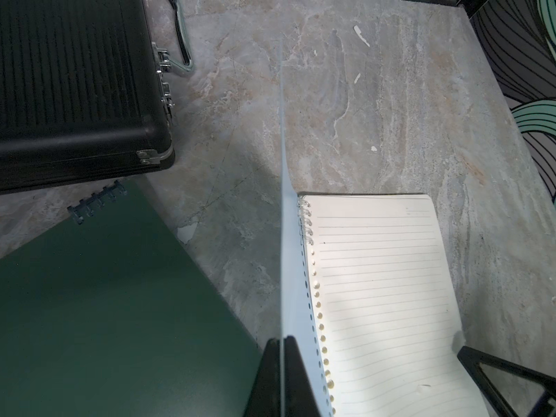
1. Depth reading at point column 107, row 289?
Approx. 0.190 m
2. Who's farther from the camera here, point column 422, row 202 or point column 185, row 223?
Point column 422, row 202
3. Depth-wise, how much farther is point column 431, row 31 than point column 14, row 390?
Approx. 0.240 m
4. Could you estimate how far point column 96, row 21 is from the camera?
Approx. 0.185 m
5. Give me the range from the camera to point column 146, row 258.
Approx. 0.202 m
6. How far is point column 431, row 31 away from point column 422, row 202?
Approx. 0.311 m
